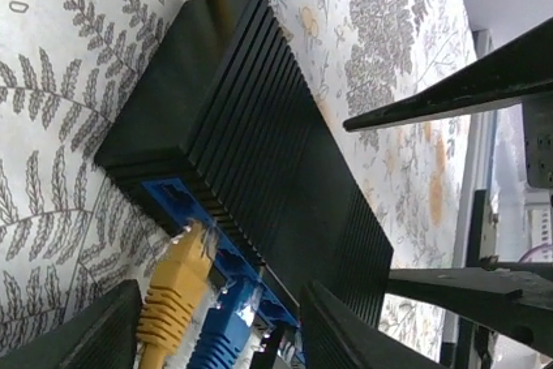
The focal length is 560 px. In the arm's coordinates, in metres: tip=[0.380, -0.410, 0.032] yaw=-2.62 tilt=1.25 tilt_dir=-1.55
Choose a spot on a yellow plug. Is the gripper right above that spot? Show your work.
Yellow plug: pixel (179, 280)
Going straight down, the gripper lands at: (206, 286)
Error right in the picture ≈ -0.011 m
Error up in the picture ≈ 0.002 m
Picture right, in the arm's axes = (cos(yaw), sin(yaw)) = (cos(-2.62), sin(-2.62)) = (-0.867, -0.498)
Picture up, in the arm's axes = (-sin(yaw), cos(yaw)) = (0.498, -0.867)
Move = error right × picture right + error up × picture up = -0.011 × (-0.867, -0.498) + 0.002 × (0.498, -0.867) = (0.011, 0.004) m
Target = tip + move = (0.380, -0.410) + (0.011, 0.004) = (0.391, -0.406) m
Distance to move = √(0.011² + 0.004²) = 0.012 m
Lined up (within 0.02 m)? 0.012 < 0.02, so yes
